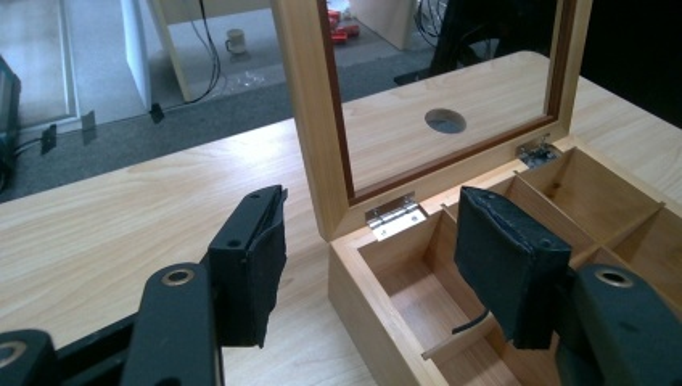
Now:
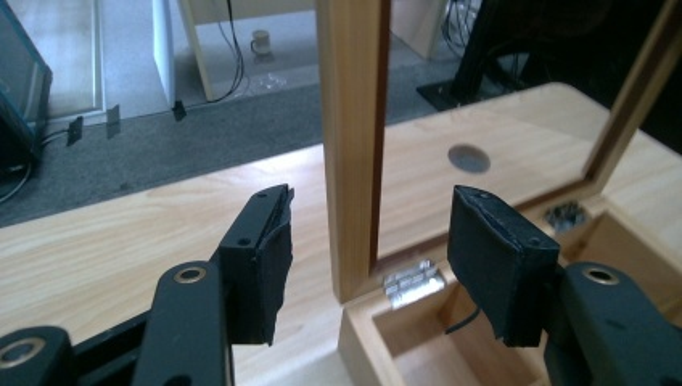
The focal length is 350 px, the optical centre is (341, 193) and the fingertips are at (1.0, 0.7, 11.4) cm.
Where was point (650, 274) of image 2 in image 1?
[620, 201]
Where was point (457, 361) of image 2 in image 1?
[444, 297]
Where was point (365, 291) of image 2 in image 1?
[350, 230]
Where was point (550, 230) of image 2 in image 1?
[524, 167]
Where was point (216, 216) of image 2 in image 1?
[199, 186]
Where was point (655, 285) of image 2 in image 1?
[625, 211]
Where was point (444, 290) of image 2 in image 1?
[427, 223]
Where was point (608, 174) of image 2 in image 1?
[573, 113]
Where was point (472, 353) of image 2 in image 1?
[457, 287]
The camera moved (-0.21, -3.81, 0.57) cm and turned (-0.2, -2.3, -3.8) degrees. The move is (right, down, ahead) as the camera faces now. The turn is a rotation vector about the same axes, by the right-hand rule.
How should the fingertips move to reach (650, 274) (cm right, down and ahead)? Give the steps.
Same point in image 1: (620, 201)
Lens distortion: small
With the camera's turn undone = (620, 201) rotated by (0.2, 2.3, 3.8) degrees = (643, 220)
Parallax in y = 220 − 274 = -54 px
Pixels from centre = 220 − 193 = 27 px
Depth = (focal length × move down − pixels from centre × move ahead) ÷ parallax = (350 × (-3.81) − 27 × 0.57) ÷ (-54) = (-1333.5 − 15.39) ÷ (-54) = -1348.89 ÷ (-54) = 25.0 cm
Right of the camera ≈ 22.3 cm
Down from the camera ≈ 5.9 cm
Offset = (right, down, depth) − fingertips = (22.3, 5.9, 25.0) − (1.0, 0.7, 11.4) = (21.3, 5.2, 13.6) cm
Is that point where the fingertips would close? no
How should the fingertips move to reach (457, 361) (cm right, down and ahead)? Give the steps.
Same point in image 1: (444, 297)
Lens distortion: small
With the camera's turn undone = (444, 297) rotated by (0.2, 2.3, 3.8) degrees = (452, 304)
Parallax in y = 304 − 361 = -57 px
Pixels from centre = 304 − 193 = 111 px
Depth = (focal length × move down − pixels from centre × move ahead) ÷ parallax = (350 × (-3.81) − 111 × 0.57) ÷ (-57) = (-1333.5 − 63.27) ÷ (-57) = -1396.77 ÷ (-57) = 24.5 cm
Right of the camera = (x − centre x) × depth ÷ focal length = (457 − 341) × 24.5 ÷ 350 = 8.1 cm
Down from the camera = (y − centre y) × depth ÷ focal length = (361 − 193) × 24.5 ÷ 350 = 11.8 cm
Offset = (right, down, depth) − fingertips = (8.1, 11.8, 24.5) − (1.0, 0.7, 11.4) = (7.1, 11.1, 13.1) cm
Is that point where the fingertips would close? no
